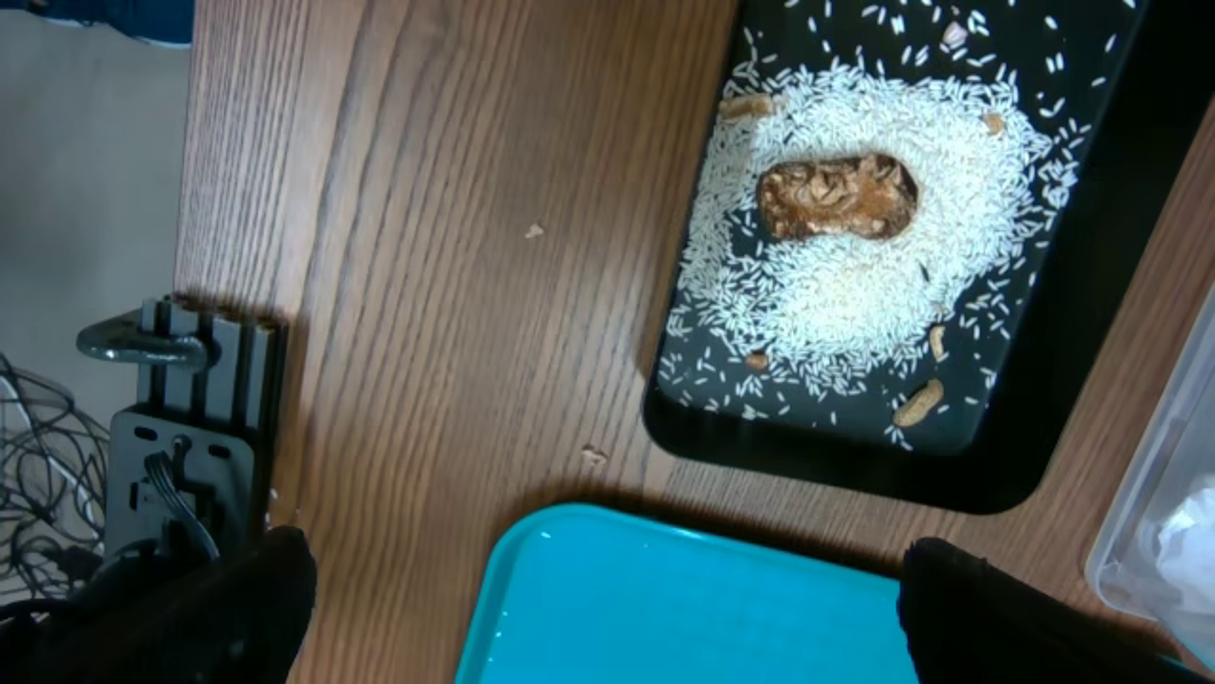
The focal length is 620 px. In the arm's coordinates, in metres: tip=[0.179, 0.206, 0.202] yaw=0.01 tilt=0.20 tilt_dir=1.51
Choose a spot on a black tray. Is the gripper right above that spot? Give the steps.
Black tray: at (972, 468)
Spot straight below the gripper: (602, 302)
Offset right in the picture: about 0.186 m
Offset up in the picture: about -0.080 m
Picture right, in the arm's axes = (cos(yaw), sin(yaw)) = (cos(0.01), sin(0.01)) = (1.000, 0.010)
Picture up, in the arm's axes = (-sin(yaw), cos(yaw)) = (-0.010, 1.000)
Move = offset right * picture right + offset up * picture up = 0.186 * (1.000, 0.010) + (-0.080) * (-0.010, 1.000) = (0.187, -0.078) m
New position = tip + move = (0.179, 0.206) + (0.187, -0.078) = (0.366, 0.128) m
Distance to move = sqrt(0.187^2 + (-0.078)^2) = 0.203 m
Lined up (within 0.02 m)? 0.203 >= 0.02, so no
